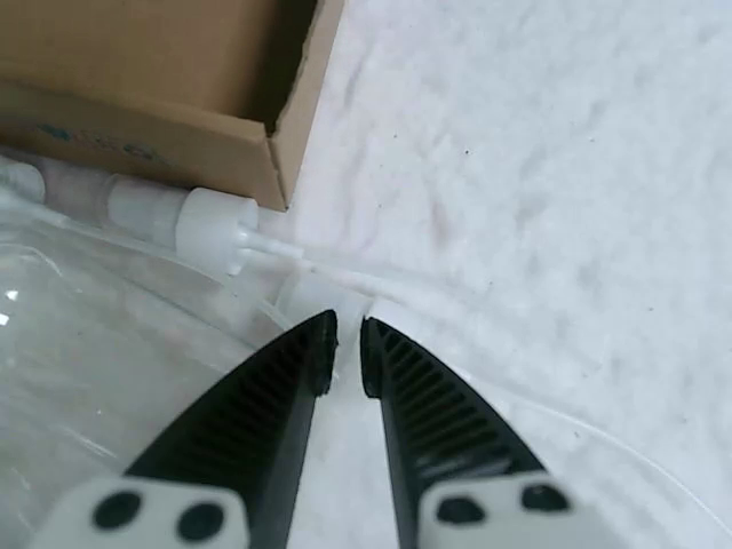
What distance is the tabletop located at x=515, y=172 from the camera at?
~18.2 cm
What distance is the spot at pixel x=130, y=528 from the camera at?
~6.9 cm
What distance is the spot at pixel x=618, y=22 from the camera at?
~19.9 cm
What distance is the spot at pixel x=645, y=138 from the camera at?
~18.9 cm
